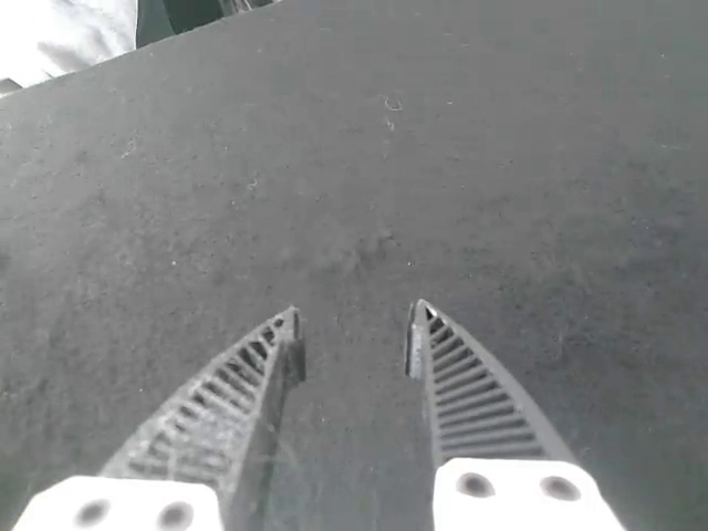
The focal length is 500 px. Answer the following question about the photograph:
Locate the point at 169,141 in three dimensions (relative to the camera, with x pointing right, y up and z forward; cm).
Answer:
(-11.3, 7.4, 31.9)

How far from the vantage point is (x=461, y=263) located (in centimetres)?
23.7

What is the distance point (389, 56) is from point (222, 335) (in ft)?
0.67

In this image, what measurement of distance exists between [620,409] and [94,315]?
244 mm

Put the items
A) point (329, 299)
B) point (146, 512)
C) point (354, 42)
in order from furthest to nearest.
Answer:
point (354, 42)
point (329, 299)
point (146, 512)

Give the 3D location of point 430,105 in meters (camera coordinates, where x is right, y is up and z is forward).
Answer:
(0.048, 0.089, 0.294)

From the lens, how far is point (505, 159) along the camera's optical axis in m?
0.26

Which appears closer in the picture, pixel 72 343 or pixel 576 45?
pixel 72 343

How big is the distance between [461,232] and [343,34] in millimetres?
180

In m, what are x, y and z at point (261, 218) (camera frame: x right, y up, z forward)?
(-0.047, 0.022, 0.273)

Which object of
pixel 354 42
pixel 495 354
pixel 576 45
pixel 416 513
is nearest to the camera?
pixel 416 513

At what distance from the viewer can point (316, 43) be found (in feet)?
1.13

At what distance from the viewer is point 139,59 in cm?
37.4

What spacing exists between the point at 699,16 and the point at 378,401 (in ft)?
0.95

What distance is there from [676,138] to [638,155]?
0.070 ft

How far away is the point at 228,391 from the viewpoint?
0.337 feet

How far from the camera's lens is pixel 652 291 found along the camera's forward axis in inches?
8.41

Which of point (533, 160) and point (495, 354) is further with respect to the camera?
point (533, 160)

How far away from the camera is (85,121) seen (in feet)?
1.13

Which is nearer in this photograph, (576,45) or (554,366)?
(554,366)

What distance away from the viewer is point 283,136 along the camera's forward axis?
11.91 inches

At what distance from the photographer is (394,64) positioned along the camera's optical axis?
12.53 inches

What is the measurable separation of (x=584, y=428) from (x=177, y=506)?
0.17m
